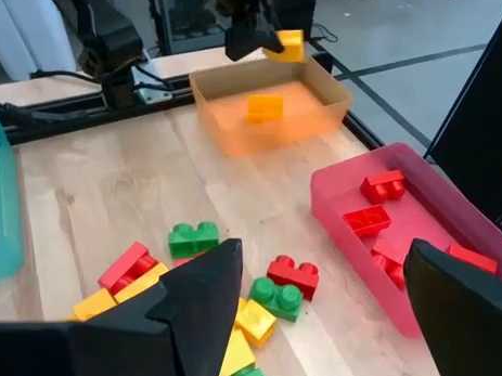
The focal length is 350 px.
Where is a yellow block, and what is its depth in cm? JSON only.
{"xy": [256, 319], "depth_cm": 39.1}
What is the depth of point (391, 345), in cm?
41.6
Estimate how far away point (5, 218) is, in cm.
41.2
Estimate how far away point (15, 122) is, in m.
0.543
